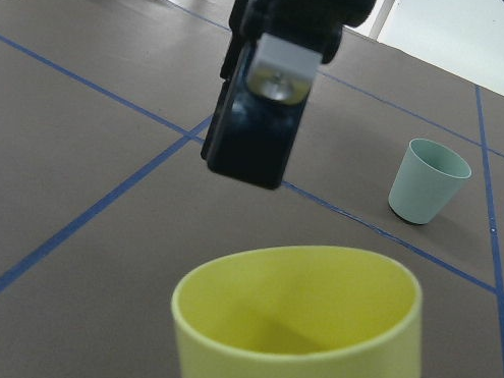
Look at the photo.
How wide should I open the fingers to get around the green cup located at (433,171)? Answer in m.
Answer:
0.07 m
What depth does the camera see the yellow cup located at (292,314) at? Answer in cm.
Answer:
17 cm
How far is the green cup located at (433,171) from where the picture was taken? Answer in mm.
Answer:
534 mm
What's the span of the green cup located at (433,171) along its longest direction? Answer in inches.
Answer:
4 in
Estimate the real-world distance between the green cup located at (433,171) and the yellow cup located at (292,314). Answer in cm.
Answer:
41 cm
